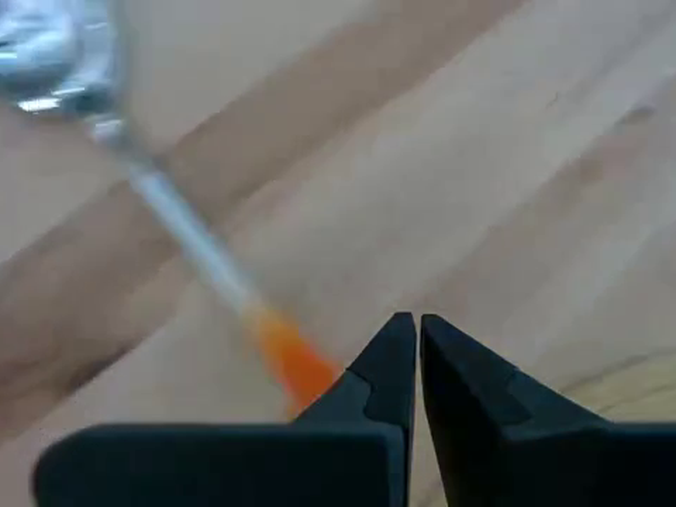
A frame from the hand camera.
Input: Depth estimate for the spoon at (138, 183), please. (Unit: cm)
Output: The depth is 14.9 cm.
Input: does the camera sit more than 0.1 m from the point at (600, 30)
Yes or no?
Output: yes
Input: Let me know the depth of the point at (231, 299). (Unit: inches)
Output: Maybe 5.9 in.
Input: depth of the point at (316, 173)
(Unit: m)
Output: Somewhere near 0.154 m.
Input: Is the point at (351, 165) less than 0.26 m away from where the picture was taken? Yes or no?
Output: yes
